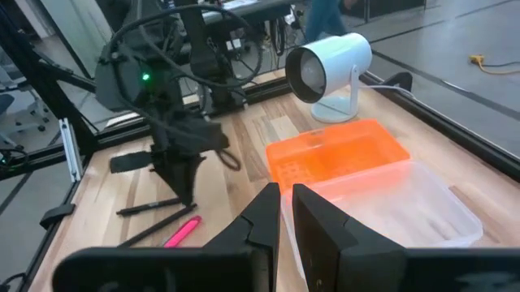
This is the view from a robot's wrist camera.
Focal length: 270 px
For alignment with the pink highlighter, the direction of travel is left.
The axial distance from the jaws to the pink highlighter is twenty-five centimetres.
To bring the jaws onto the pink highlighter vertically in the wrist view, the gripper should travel twenty-one centimetres down.
